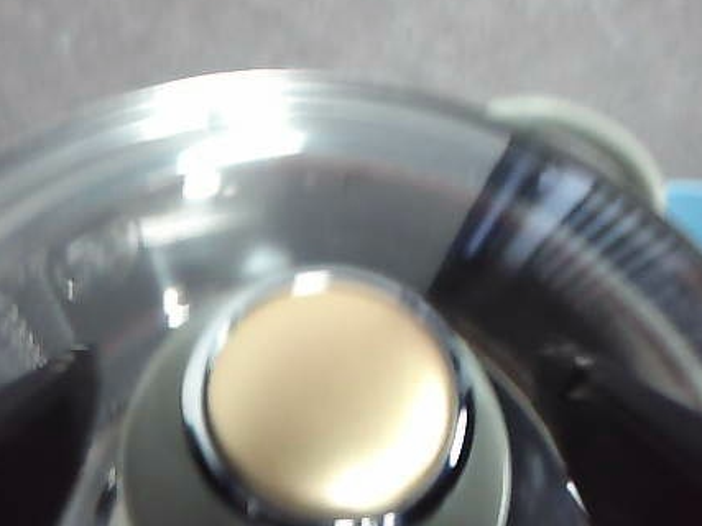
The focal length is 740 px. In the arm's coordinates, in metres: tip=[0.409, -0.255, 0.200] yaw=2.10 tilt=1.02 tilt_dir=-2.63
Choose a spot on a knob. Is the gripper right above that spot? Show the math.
Knob: pixel (332, 411)
Where the gripper would land: (319, 363)
Gap right in the picture ≈ 0.002 m
Gap up in the picture ≈ -0.014 m
Picture right, in the arm's axes = (cos(yaw), sin(yaw)) = (cos(2.10), sin(2.10)) = (-0.505, 0.863)
Picture up, in the arm's axes = (-sin(yaw), cos(yaw)) = (-0.863, -0.505)
Move = gap right × picture right + gap up × picture up = 0.002 × (-0.505, 0.863) + (-0.014) × (-0.863, -0.505) = (0.011, 0.009) m
Target = tip + move = (0.409, -0.255) + (0.011, 0.009) = (0.420, -0.246) m
Distance to move = √(0.011² + 0.009²) = 0.014 m
Lined up (within 0.02 m)? 0.014 < 0.02, so yes
